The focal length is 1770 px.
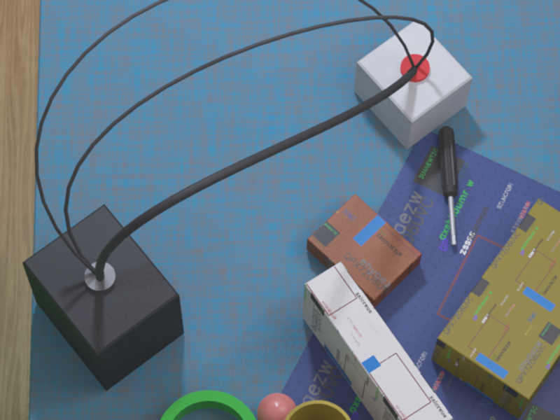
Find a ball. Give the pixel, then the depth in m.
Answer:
(275,407), 1.616 m

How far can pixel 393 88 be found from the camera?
1642mm

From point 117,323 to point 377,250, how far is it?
27.0cm

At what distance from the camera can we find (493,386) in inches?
63.89

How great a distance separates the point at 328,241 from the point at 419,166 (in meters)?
0.132

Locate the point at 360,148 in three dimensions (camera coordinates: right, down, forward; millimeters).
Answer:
(80, -61, 1759)

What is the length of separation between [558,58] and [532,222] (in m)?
0.224

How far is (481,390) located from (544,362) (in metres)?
0.077

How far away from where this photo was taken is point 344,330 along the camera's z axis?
158.7cm

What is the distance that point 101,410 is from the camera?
165.4 centimetres

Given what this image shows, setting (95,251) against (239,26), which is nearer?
(95,251)

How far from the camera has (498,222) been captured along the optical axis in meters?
1.728

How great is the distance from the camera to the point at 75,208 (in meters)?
1.731

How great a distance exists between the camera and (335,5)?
1820 millimetres

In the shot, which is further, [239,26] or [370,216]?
[239,26]

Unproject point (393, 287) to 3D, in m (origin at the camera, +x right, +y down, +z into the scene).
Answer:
(0.108, 0.074, 1.691)

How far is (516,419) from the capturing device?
5.422 feet

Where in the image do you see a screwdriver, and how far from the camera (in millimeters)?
[449, 173], 1731 millimeters

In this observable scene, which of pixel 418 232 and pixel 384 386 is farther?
pixel 418 232
